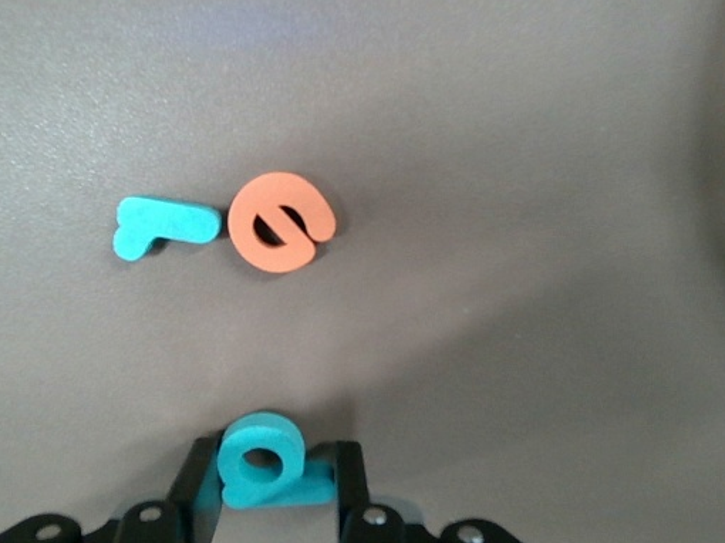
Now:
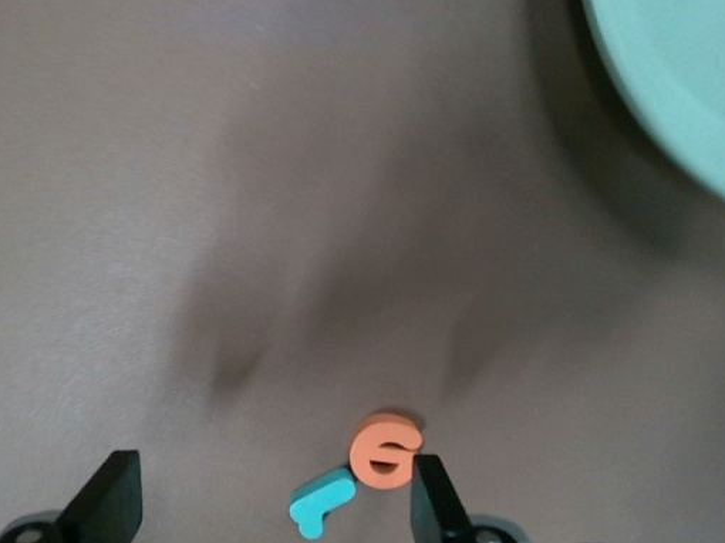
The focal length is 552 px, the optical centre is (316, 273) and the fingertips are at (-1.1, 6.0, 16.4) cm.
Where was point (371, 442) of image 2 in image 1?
[270, 194]
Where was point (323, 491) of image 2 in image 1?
[174, 208]
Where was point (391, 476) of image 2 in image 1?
[270, 253]
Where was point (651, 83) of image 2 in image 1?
out of view
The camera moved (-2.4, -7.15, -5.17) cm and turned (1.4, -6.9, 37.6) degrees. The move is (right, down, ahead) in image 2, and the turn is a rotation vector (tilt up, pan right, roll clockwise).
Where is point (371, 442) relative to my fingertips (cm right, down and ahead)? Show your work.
Same point in image 1: (270, 194)
Lens distortion: small
With the camera's turn undone = (270, 194) rotated by (-1.4, 6.9, -37.6) degrees = (298, 230)
Shift in y = 230 - 442 = -212 px
Pixels from centre = 230 - 273 = -43 px
Depth = (focal length * move down - pixels from centre * move ahead) / shift = (552 * (-7.15) - (-43) * (-5.17)) / (-212) = (-3946.8 - 222.31) / (-212) = -4169.11 / (-212) = 19.7 cm
Right of the camera = (x - centre x) * depth / focal length = (371 - 316) * 19.7 / 552 = 2.0 cm
Down from the camera = (y - centre y) * depth / focal length = (442 - 273) * 19.7 / 552 = 6.0 cm
Offset = (right, down, depth) - fingertips = (2.0, 6.0, 19.7) - (-1.1, 6.0, 16.4) = (3.1, 0.0, 3.3) cm
Between the fingers? no
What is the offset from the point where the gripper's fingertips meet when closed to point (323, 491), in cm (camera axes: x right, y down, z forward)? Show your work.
Same point in image 1: (174, 208)
Lens distortion: small
With the camera's turn undone = (174, 208) rotated by (-1.4, 6.9, -37.6) degrees = (233, 299)
Shift in y = 299 - 491 = -192 px
Pixels from centre = 299 - 273 = 26 px
Depth = (focal length * move down - pixels from centre * move ahead) / shift = (552 * (-7.15) - 26 * (-5.17)) / (-192) = (-3946.8 - (-134.42)) / (-192) = -3812.38 / (-192) = 19.9 cm
Right of the camera = (x - centre x) * depth / focal length = (323 - 316) * 19.9 / 552 = 0.3 cm
Down from the camera = (y - centre y) * depth / focal length = (491 - 273) * 19.9 / 552 = 7.9 cm
Offset = (right, down, depth) - fingertips = (0.3, 7.9, 19.9) - (-1.1, 6.0, 16.4) = (1.4, 1.9, 3.5) cm
Between the fingers? no
